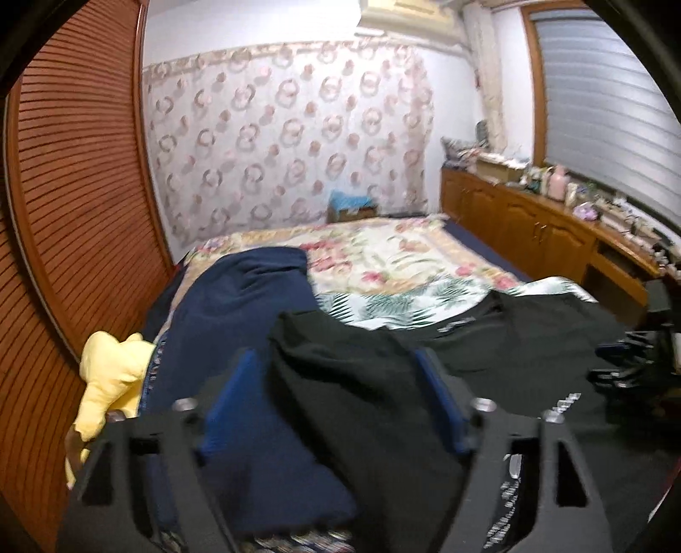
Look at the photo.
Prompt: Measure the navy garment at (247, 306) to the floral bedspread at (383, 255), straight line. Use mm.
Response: The straight-line distance between the navy garment at (247, 306) and the floral bedspread at (383, 255) is 916 millimetres.

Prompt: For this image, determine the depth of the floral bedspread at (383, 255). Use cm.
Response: Seen from the camera, the floral bedspread at (383, 255) lies at a depth of 109.4 centimetres.

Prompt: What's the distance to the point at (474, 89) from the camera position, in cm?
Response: Seen from the camera, the point at (474, 89) lies at a depth of 166.4 centimetres.

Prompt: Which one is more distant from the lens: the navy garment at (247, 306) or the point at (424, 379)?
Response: In terms of distance to the camera, between the navy garment at (247, 306) and the point at (424, 379) the larger belongs to the navy garment at (247, 306).

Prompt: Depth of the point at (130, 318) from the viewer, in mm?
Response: The point at (130, 318) has a depth from the camera of 659 millimetres.

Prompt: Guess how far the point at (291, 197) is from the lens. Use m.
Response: From where the picture was taken, the point at (291, 197) is about 1.911 metres away.

